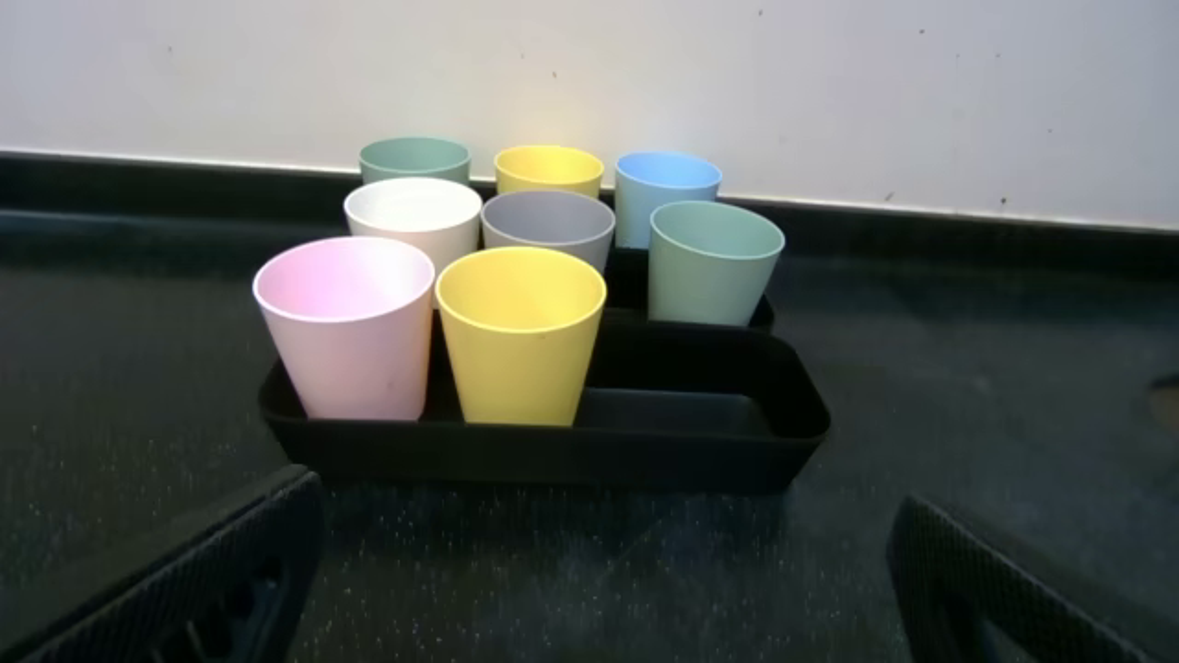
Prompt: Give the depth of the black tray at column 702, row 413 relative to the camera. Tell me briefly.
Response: Close to 13.2 in.

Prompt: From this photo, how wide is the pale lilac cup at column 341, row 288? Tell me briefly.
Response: Best guess: 2.5 in.

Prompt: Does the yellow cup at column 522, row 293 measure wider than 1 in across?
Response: yes

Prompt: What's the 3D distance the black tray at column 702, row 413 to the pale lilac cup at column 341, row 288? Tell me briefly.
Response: Best guess: 7.9 in.

